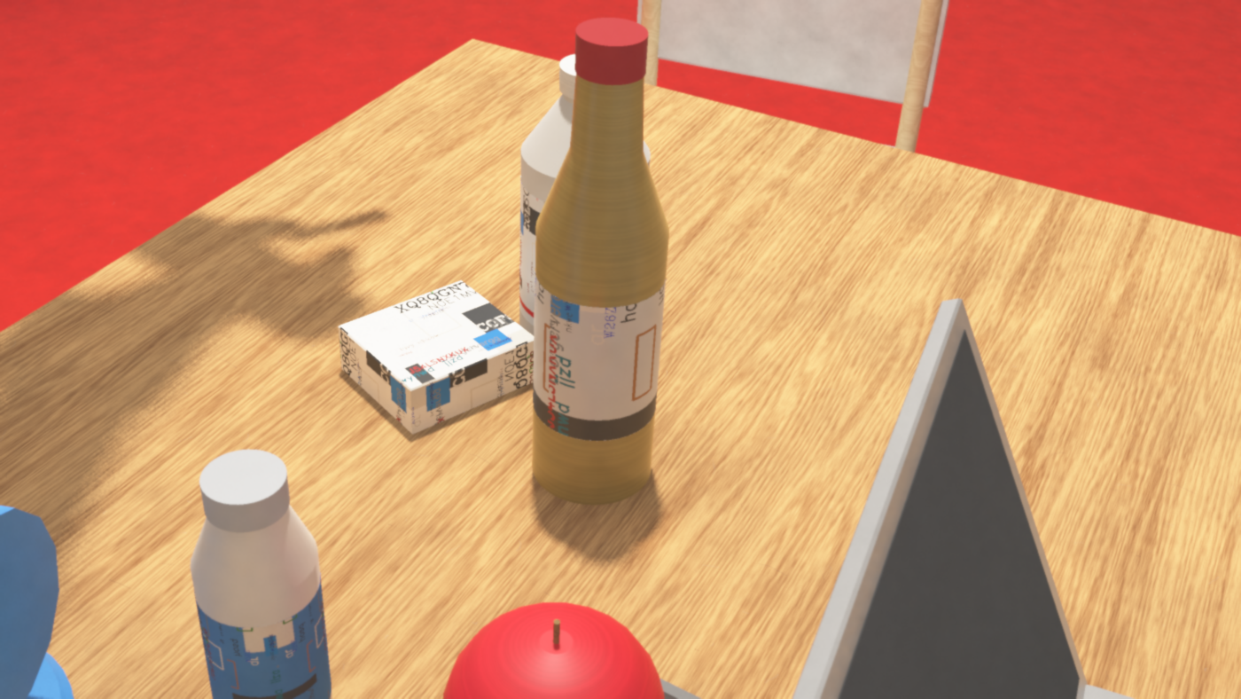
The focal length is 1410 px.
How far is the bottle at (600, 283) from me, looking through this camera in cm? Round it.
62
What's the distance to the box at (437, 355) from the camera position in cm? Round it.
73
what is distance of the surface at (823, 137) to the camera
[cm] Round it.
103
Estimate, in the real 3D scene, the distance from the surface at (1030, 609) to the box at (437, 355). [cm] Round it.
33
